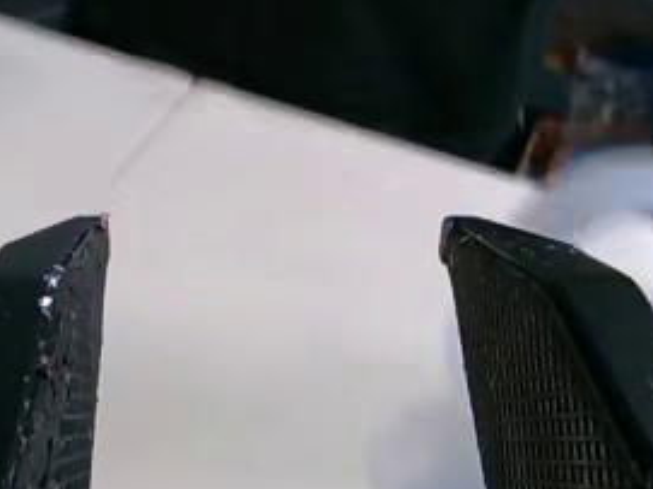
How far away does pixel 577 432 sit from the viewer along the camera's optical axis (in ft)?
0.250

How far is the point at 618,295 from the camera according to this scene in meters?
0.082

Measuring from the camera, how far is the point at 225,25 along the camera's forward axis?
2.661 ft

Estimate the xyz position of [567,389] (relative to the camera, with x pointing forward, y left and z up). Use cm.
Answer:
(7.8, -1.8, -1.1)

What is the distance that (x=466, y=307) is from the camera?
0.336ft

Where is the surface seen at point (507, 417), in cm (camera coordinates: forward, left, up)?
(9.2, -1.6, -1.6)

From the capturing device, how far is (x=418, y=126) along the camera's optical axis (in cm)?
85.6

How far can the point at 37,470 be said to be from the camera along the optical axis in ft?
0.215

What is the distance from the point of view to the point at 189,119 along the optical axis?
2.400ft

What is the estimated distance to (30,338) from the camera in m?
0.071

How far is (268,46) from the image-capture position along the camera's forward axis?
0.810 m
